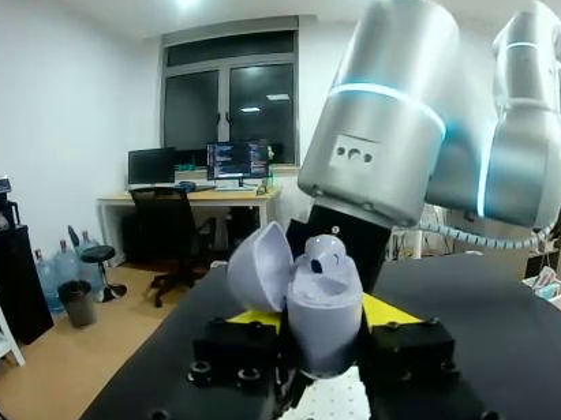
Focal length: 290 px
Estimate depth: the point at (137, 49). Answer in cm. Number only.
269.2
Estimate depth: the point at (220, 257). Answer in cm. Number only.
255.1
Estimate depth: the point at (516, 269). Answer in cm. Number only.
119.9
Estimate depth: the point at (341, 154). Answer in cm. Number only.
17.6
Estimate depth: the point at (423, 173). Answer in cm. Number only.
17.5
Estimate depth: the point at (202, 315). Answer in cm. Number only.
47.1
